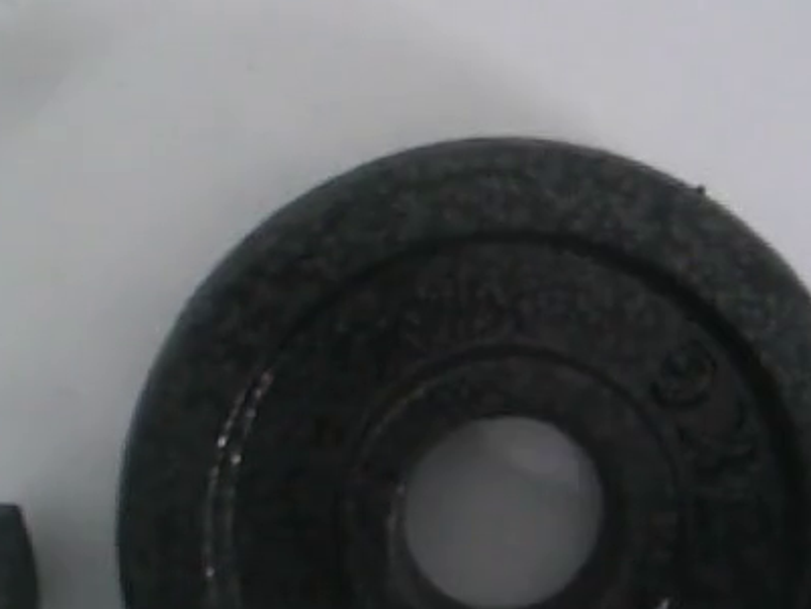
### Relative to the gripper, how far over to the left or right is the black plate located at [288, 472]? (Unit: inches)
Close to 0.8 in left.

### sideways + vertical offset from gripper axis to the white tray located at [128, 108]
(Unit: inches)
To line the gripper up with the white tray located at [128, 108] in its own frame, it should move 1.7 in left and 2.0 in up.

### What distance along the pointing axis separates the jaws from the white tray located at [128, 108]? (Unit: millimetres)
The white tray located at [128, 108] is 32 mm ahead.

